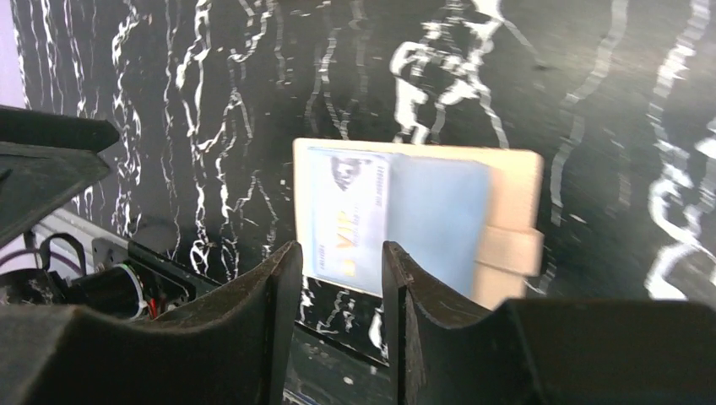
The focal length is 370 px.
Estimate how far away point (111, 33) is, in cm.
36.5
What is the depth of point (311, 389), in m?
0.31
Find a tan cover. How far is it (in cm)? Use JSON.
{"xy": [511, 240], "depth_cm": 19.1}
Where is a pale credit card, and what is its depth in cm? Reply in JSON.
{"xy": [349, 172], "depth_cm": 23.6}
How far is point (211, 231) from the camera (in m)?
0.34
